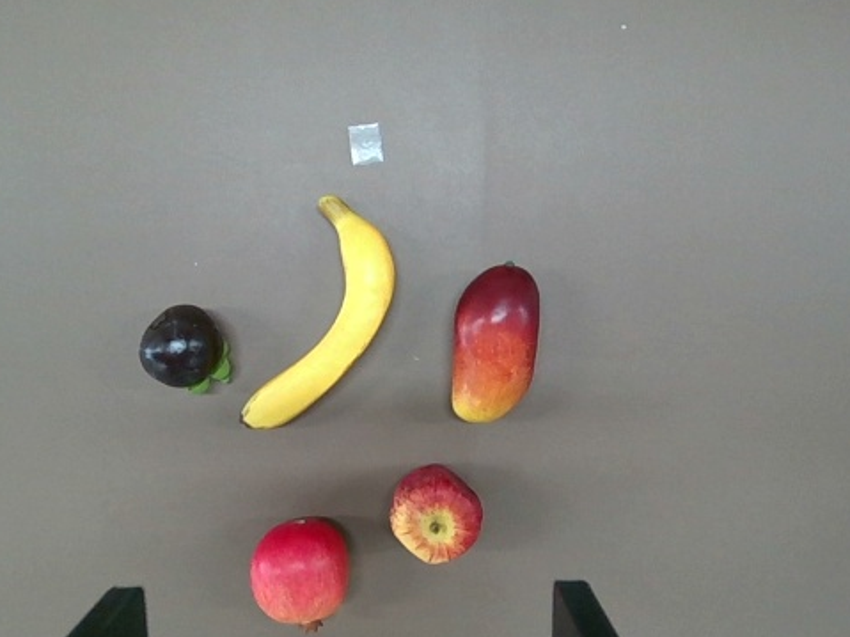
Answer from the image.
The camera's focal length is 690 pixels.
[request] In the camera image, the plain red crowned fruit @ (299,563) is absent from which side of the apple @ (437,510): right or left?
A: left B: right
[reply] B: right
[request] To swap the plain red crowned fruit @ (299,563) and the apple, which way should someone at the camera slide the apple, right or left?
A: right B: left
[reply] B: left
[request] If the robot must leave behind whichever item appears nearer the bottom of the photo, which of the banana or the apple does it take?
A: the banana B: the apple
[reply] A: the banana
